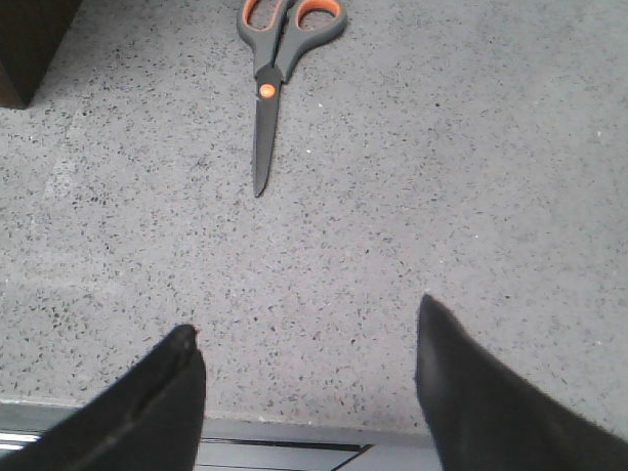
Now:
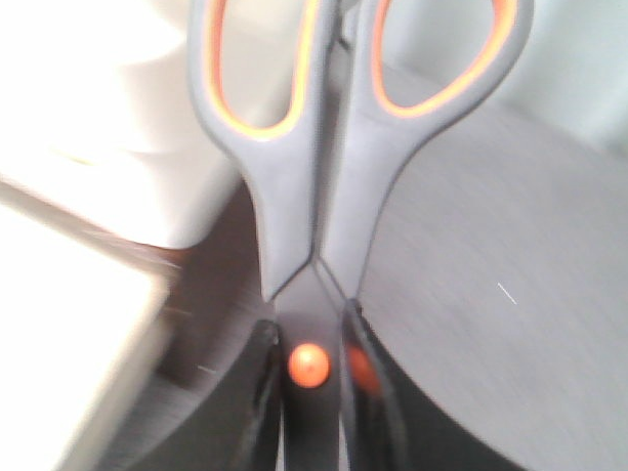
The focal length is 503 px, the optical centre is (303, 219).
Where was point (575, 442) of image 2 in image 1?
[470, 48]
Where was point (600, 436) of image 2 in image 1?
[494, 38]
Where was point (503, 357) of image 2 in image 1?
[377, 2]
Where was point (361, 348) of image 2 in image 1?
on the gripper
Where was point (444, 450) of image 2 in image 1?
on the gripper
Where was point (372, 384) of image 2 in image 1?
on the gripper
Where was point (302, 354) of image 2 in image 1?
moved
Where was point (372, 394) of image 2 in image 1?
on the gripper
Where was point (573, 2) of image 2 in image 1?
out of view
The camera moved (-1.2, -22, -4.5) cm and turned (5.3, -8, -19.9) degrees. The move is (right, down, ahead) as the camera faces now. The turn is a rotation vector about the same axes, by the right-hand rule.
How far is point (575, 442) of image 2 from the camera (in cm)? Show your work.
Match in image 1: (470, 48)
Lens distortion: small
With the camera's turn undone = (470, 48) rotated by (-5.3, 8, 19.9) degrees = (590, 170)
Parallax in y = 170 − 442 = -272 px
Pixels from centre = 170 − 219 = -49 px
Depth = (focal length × move down − pixels from centre × move ahead) ÷ parallax = (503 × (-22) − (-49) × (-4.5)) ÷ (-272) = (-11066 − 220.5) ÷ (-272) = -11286.5 ÷ (-272) = 41.5 cm
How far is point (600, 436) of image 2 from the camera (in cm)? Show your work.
Match in image 1: (494, 38)
Lens distortion: small
With the camera's turn undone = (494, 38) rotated by (-5.3, 8, 19.9) degrees = (619, 168)
Parallax in y = 168 − 436 = -268 px
Pixels from centre = 168 − 219 = -51 px
Depth = (focal length × move down − pixels from centre × move ahead) ÷ parallax = (503 × (-22) − (-51) × (-4.5)) ÷ (-268) = (-11066 − 229.5) ÷ (-268) = -11295.5 ÷ (-268) = 42.1 cm
